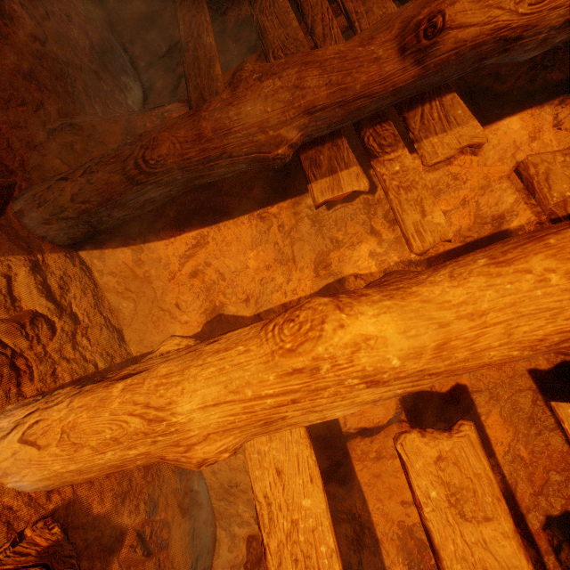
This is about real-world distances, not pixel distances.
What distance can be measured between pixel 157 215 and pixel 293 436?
138 cm

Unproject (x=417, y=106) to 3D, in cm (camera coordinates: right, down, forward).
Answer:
(60, -81, 129)

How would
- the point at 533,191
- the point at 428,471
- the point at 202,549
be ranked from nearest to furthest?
the point at 428,471, the point at 533,191, the point at 202,549

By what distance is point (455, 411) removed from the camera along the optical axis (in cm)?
143

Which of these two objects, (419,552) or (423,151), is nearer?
(423,151)

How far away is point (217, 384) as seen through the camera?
824mm

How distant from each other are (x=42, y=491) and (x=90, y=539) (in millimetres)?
264

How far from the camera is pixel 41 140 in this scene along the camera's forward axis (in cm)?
159

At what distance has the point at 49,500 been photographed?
106 cm

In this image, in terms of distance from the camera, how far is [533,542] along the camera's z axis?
1.19 metres

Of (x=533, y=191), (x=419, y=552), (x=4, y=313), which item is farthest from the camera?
(x=419, y=552)

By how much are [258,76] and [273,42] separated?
749 mm

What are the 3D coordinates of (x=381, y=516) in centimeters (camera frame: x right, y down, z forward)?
(50, 120, 148)

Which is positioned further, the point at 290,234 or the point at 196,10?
the point at 196,10

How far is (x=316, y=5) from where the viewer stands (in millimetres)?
1719

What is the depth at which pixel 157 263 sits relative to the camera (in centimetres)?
171

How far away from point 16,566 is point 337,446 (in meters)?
1.28

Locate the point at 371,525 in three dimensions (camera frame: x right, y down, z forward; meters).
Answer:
(0.46, 1.26, 1.49)

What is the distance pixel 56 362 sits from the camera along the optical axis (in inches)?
52.1

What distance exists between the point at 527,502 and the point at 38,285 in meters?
2.42

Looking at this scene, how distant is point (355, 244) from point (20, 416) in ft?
5.46

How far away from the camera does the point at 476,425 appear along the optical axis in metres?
1.38

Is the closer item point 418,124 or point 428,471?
point 428,471
